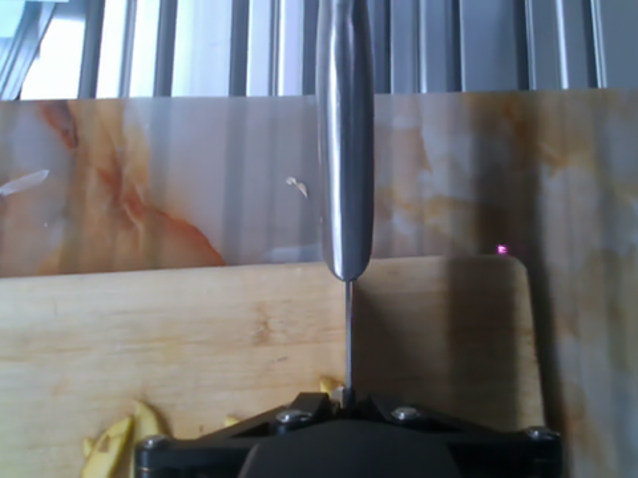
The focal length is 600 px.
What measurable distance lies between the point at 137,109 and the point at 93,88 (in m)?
0.03

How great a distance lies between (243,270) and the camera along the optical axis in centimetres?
29.6

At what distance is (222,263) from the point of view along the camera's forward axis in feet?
1.03

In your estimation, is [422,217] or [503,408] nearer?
[503,408]

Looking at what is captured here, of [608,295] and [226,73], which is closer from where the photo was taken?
[608,295]

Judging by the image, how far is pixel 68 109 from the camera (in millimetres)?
332

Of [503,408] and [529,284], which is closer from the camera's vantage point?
[503,408]

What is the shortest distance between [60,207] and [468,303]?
0.21m

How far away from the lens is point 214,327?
29.0cm

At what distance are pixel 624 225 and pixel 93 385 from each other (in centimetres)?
27.8

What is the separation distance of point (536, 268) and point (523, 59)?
0.12 meters

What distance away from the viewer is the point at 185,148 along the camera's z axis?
32.7 centimetres

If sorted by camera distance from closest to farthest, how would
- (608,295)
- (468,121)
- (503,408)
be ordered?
(503,408), (608,295), (468,121)

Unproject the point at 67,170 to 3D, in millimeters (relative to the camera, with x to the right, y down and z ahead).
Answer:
(-131, -36, 326)

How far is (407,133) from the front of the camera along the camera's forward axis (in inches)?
12.80

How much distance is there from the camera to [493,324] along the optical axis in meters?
0.29

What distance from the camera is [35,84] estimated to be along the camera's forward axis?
0.34 m

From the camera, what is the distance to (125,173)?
1.065 feet

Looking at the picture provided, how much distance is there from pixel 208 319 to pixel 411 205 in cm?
11.9

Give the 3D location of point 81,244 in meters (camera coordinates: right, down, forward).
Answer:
(-0.121, 0.003, 0.318)

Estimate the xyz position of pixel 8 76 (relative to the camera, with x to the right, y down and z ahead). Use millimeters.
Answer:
(-166, -88, 336)

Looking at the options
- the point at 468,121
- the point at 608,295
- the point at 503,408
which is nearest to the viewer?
the point at 503,408
